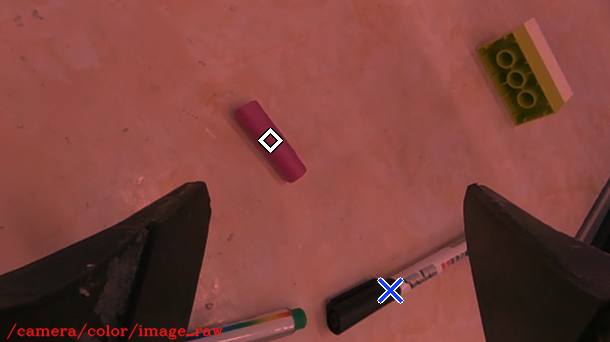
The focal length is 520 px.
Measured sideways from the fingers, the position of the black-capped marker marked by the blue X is 1 inch right.
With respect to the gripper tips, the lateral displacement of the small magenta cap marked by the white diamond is 1 inch left.
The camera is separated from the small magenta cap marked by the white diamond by 9 inches.
